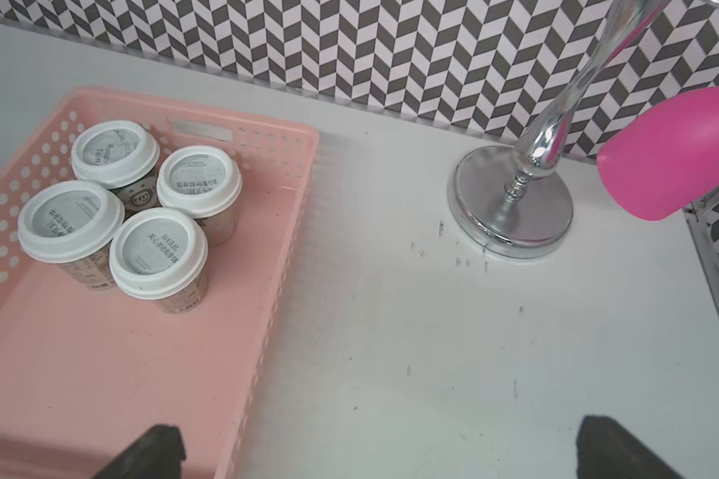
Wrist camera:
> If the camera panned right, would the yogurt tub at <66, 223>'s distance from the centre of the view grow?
yes
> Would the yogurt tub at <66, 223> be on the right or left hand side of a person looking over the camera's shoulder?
left
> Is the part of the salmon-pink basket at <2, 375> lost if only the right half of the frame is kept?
yes
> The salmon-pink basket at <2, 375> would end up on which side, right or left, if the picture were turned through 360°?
left
